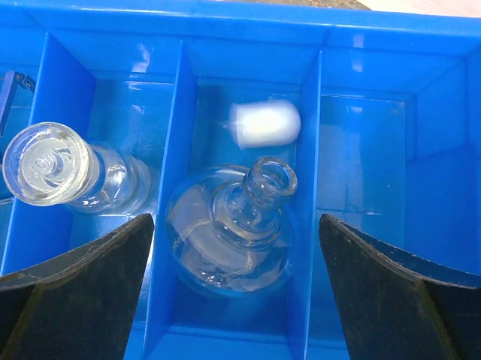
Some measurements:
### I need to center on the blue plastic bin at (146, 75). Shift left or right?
left

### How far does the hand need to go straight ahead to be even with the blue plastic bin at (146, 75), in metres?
0.122

